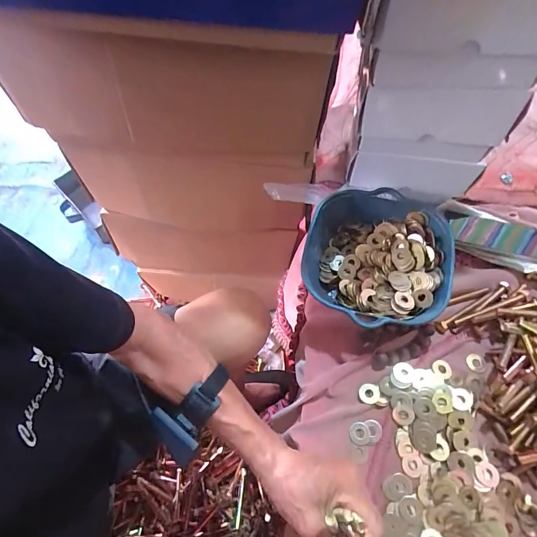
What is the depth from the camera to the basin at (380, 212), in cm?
46.0
